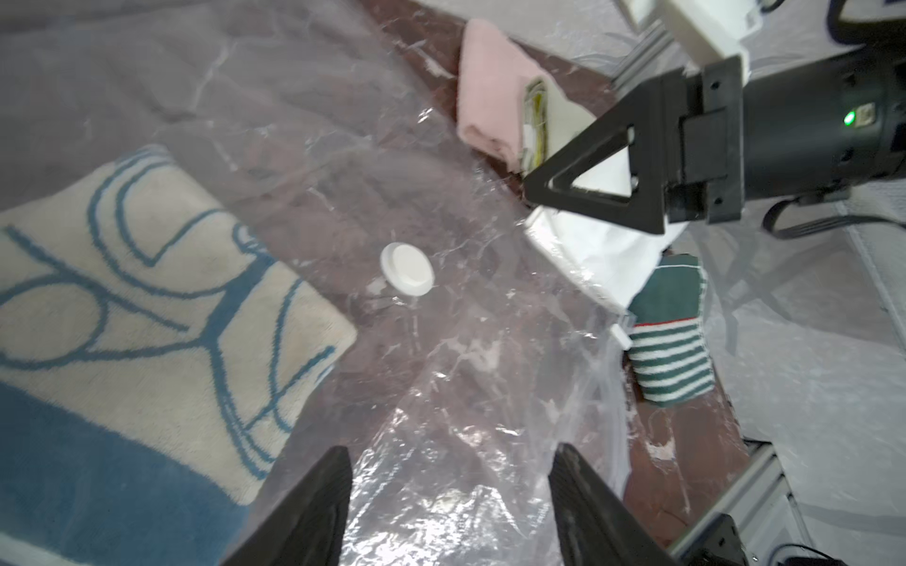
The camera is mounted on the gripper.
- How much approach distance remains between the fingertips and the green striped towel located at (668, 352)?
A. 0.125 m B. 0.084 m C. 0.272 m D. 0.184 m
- C
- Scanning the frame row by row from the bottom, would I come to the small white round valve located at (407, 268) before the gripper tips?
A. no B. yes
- A
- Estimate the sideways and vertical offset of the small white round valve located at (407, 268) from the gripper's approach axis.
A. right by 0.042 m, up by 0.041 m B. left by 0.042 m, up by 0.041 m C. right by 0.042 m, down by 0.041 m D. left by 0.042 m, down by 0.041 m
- D
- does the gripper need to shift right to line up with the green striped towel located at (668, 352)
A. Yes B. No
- A
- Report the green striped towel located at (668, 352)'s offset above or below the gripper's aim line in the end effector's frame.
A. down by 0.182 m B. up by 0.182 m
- A
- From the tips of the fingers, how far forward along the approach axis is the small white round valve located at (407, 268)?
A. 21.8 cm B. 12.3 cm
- A
